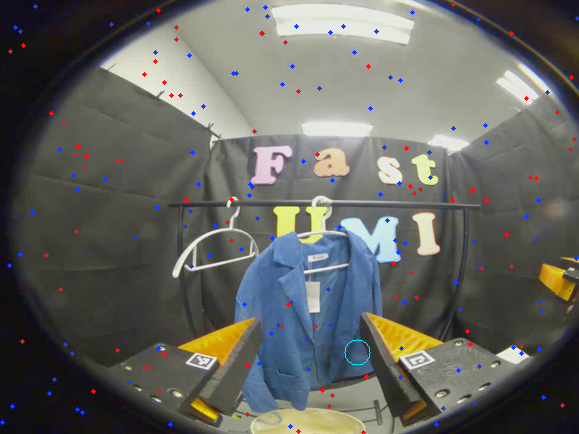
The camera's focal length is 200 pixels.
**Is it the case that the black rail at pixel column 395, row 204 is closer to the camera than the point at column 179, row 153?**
yes

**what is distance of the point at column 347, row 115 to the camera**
263.7 cm

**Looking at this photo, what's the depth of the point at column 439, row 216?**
99.2 cm

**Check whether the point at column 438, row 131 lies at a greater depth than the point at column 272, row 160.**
yes

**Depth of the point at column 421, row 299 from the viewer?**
90.3 cm

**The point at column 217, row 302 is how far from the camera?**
103.0 cm

